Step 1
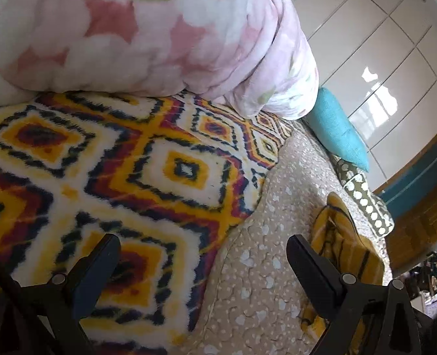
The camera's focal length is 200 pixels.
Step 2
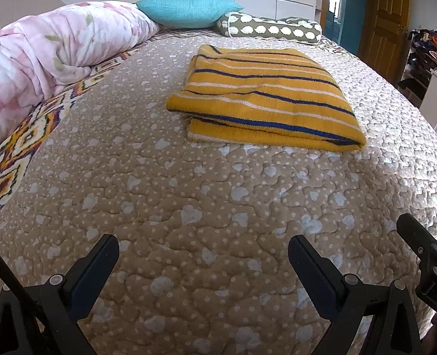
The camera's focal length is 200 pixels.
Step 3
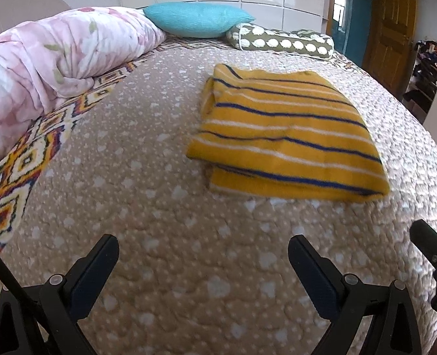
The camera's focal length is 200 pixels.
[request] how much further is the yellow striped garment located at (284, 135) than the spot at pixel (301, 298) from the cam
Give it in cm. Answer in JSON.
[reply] {"result_cm": 6.2}
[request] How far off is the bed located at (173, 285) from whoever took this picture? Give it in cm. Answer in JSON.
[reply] {"result_cm": 13.3}
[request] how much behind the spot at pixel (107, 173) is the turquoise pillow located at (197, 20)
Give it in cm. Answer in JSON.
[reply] {"result_cm": 37.4}
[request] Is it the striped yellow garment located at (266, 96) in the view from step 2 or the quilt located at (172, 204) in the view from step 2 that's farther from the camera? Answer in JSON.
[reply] {"result": "striped yellow garment"}
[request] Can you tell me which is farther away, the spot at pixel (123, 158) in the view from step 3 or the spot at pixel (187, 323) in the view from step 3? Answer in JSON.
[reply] {"result": "spot at pixel (123, 158) in the view from step 3"}
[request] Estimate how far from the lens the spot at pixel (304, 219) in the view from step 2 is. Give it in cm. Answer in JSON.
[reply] {"result_cm": 15.2}
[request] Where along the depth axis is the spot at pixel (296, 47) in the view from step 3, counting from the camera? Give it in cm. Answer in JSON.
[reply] {"result_cm": 61.1}
